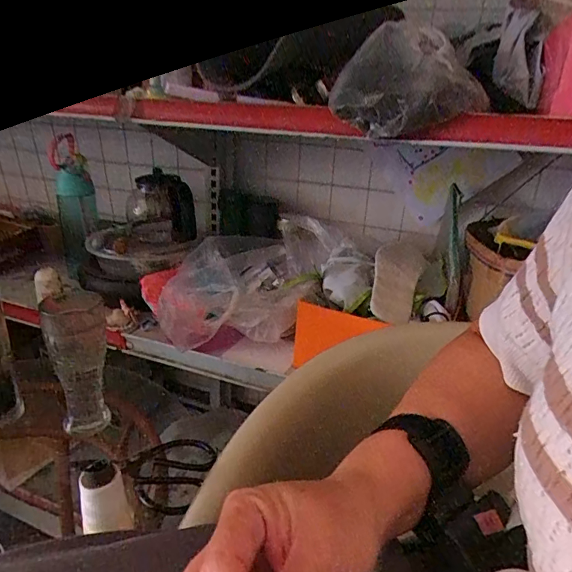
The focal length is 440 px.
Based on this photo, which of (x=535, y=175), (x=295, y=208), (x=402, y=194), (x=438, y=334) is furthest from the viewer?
(x=295, y=208)

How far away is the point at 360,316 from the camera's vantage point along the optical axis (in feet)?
2.218

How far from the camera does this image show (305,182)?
930 millimetres

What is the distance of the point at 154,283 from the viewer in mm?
765

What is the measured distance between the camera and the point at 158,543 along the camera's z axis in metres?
0.303

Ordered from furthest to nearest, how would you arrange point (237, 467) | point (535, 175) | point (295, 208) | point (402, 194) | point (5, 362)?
point (295, 208)
point (402, 194)
point (535, 175)
point (5, 362)
point (237, 467)

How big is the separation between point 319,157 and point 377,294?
1.128 ft

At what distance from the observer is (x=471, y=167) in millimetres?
799

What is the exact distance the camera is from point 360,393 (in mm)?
519

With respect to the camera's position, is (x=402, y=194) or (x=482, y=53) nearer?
(x=482, y=53)

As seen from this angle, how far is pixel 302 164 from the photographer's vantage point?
34.59 inches

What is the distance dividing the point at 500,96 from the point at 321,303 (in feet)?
1.270

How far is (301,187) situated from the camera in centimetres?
94.0

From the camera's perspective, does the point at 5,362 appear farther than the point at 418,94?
Yes

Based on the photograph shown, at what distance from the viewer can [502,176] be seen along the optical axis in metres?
0.793

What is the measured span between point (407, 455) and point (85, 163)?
92.9 centimetres

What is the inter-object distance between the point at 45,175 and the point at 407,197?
79.1 centimetres

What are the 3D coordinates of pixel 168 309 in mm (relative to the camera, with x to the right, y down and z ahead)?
(-158, 32, 595)

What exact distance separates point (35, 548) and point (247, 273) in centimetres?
57.9

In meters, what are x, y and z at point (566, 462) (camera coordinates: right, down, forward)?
(0.114, 0.072, 0.179)

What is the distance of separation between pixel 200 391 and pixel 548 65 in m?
0.925

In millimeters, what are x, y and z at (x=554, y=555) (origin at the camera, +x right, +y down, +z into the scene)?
(108, 109, 178)

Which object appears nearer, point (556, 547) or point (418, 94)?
point (556, 547)
